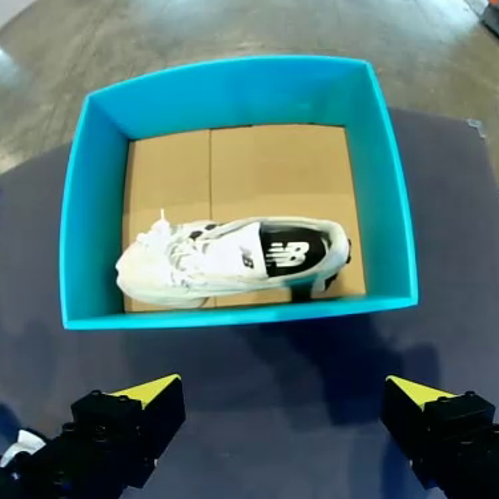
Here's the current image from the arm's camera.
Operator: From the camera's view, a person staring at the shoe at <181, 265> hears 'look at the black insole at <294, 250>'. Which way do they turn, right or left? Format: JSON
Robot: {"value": "right"}
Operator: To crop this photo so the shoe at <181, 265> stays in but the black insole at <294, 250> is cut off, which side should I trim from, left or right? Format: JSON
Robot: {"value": "right"}
